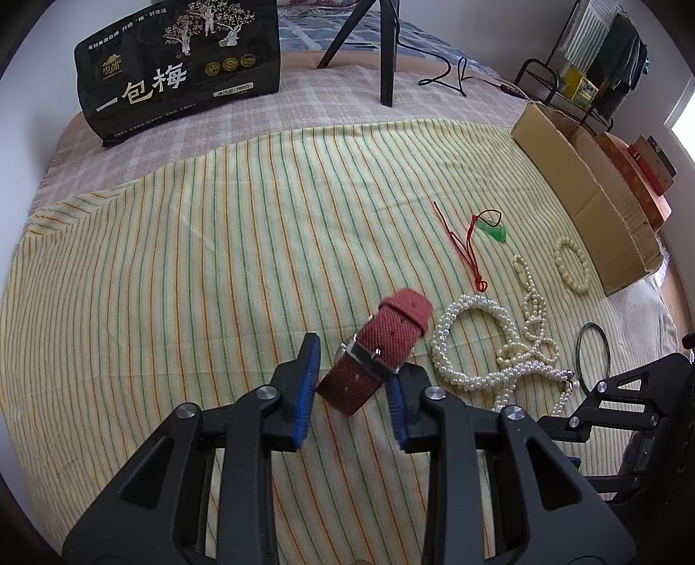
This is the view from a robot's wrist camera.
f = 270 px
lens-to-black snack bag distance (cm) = 17.2
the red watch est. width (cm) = 2.1
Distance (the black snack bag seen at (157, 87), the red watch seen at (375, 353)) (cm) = 31.5
